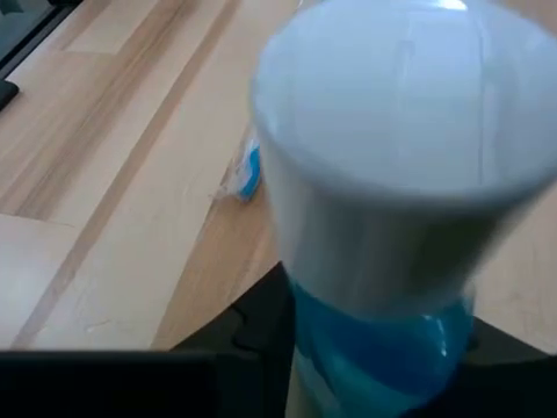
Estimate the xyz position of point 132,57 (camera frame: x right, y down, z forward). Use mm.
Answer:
(-73, -76, 192)

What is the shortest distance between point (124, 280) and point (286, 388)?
6.6cm

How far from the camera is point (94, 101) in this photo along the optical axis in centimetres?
17.7

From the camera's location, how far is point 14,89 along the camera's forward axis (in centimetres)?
18.9

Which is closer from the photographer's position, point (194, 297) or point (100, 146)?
point (194, 297)

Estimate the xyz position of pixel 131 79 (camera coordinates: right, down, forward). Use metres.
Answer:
(-0.070, -0.062, 0.182)

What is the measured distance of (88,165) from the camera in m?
0.15

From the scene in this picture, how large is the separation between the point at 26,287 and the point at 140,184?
1.97 inches

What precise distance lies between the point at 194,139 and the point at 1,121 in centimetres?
10.0

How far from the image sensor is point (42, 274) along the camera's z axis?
0.13 meters

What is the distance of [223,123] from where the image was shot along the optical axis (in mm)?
154

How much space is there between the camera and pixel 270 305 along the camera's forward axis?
7.5 cm

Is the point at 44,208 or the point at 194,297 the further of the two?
the point at 44,208

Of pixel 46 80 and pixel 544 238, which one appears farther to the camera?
pixel 46 80

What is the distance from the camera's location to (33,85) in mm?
193

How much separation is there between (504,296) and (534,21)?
0.431ft

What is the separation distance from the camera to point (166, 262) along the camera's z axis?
0.12 meters
